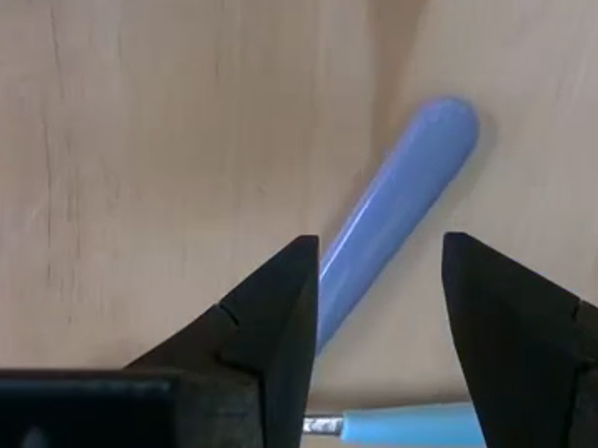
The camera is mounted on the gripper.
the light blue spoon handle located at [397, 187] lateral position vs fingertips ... 0.5 centimeters to the right
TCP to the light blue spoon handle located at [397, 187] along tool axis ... 3.4 centimeters
